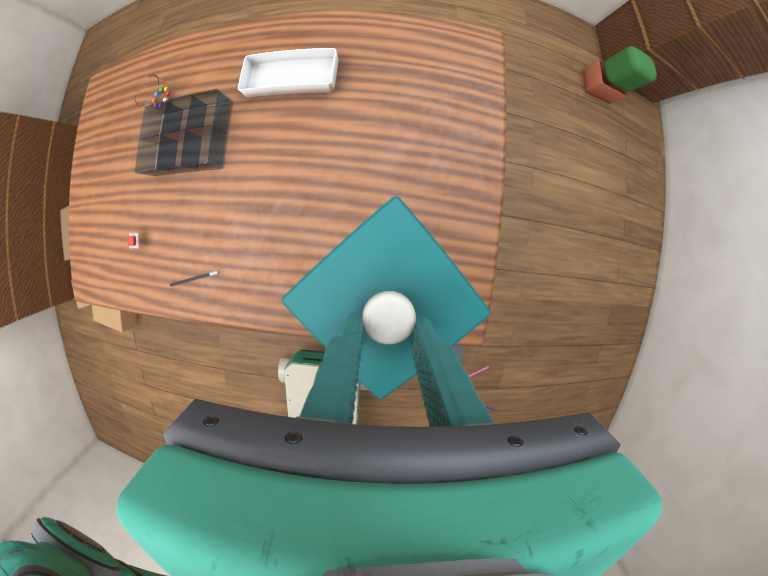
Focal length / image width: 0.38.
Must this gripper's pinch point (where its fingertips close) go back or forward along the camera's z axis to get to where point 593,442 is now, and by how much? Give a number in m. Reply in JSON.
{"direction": "back", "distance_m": 0.146}

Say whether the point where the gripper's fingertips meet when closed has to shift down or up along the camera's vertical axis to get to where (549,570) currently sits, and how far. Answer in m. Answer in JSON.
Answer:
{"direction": "down", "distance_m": 0.023}

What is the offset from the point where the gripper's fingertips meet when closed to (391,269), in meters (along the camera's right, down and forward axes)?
(0.003, -0.044, 0.005)

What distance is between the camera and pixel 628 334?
60.63 inches

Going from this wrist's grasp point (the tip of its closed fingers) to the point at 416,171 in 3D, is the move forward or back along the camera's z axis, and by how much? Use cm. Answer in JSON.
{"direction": "forward", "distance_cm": 38.8}

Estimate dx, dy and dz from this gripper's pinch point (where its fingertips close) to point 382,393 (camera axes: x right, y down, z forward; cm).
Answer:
(-0.4, 5.8, 2.8)

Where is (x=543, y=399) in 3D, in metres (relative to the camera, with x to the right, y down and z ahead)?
(1.044, 0.730, 1.611)

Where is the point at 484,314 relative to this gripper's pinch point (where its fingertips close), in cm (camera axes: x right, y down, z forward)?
(7.7, -1.0, 1.4)

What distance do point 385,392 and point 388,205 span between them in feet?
0.49

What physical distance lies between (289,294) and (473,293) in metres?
0.14

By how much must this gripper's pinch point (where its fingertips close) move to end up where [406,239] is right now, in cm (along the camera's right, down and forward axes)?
(1.4, -6.5, 0.0)

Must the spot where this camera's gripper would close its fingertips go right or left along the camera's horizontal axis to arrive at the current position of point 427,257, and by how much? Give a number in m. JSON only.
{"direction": "right", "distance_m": 0.029}

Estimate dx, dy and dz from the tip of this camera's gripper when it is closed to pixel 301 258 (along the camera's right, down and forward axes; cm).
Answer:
(-18.7, -9.6, 42.4)

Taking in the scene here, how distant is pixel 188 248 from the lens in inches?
24.18

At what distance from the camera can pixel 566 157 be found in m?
1.28

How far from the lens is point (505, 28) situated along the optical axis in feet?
3.61

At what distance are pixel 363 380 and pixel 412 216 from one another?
13.5 cm

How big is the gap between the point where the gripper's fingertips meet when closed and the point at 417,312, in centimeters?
2.9

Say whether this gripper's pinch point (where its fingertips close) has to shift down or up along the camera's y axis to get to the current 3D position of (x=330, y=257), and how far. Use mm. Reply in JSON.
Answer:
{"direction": "up", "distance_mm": 53}

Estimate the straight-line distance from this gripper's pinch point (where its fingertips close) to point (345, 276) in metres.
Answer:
0.05
